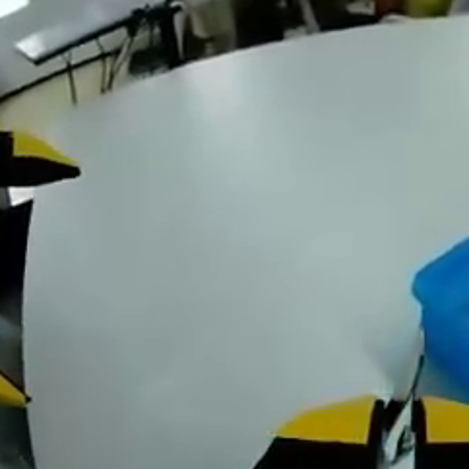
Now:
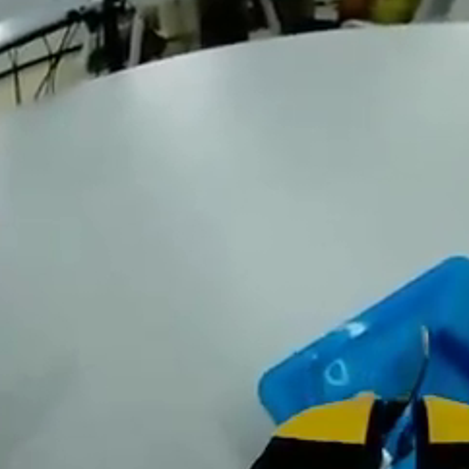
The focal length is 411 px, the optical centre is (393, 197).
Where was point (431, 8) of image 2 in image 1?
[465, 1]
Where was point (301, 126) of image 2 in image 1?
[378, 107]
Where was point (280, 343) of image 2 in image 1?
[396, 275]
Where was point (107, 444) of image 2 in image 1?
[246, 372]
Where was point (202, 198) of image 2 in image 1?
[303, 167]
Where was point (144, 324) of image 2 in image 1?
[270, 269]
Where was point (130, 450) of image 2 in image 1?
[270, 373]
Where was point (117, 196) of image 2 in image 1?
[219, 169]
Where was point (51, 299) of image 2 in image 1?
[169, 257]
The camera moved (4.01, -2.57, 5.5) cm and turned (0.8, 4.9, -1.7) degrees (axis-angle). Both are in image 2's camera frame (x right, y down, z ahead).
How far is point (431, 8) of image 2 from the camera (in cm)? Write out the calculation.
In image 1: (465, 1)
Lens distortion: too large to triangulate
Depth: about 165.5 cm
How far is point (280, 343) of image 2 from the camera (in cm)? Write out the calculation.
In image 1: (396, 275)
Lens distortion: too large to triangulate
Depth: about 21.0 cm
